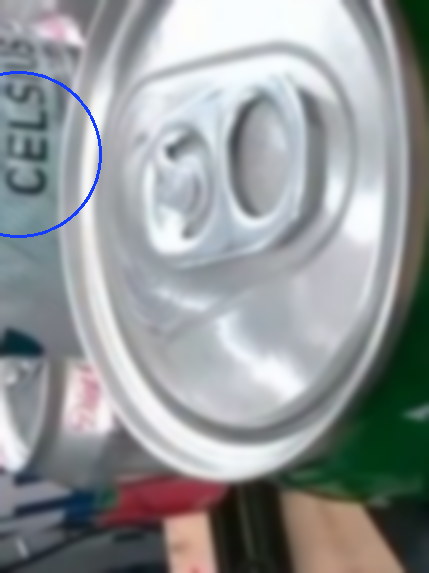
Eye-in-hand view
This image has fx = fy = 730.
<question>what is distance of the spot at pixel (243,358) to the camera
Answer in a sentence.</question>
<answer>From the lens, the spot at pixel (243,358) is about 7.5 cm away.</answer>
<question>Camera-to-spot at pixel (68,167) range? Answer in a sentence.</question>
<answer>The spot at pixel (68,167) has a depth from the camera of 9.4 cm.</answer>
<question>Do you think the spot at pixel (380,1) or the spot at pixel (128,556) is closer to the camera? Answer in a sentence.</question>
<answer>Looking at the spot at pixel (380,1) and the spot at pixel (128,556), what sits nearer the lens is the spot at pixel (380,1).</answer>
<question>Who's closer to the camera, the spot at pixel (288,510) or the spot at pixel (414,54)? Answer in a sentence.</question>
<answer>For the spot at pixel (288,510) versus the spot at pixel (414,54), closer to the camera is the spot at pixel (414,54).</answer>
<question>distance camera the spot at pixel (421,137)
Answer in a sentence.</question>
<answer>The distance between the camera and the spot at pixel (421,137) comes out to 5.7 cm.</answer>
